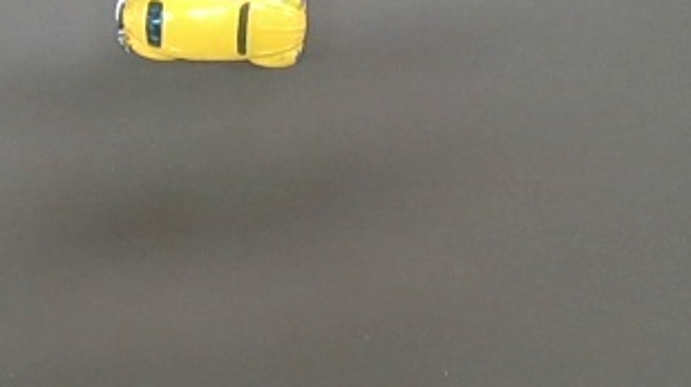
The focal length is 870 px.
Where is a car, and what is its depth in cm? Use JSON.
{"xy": [209, 23], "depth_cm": 48.6}
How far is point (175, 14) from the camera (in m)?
0.49
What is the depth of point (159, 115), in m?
0.53
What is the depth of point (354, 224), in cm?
55.3
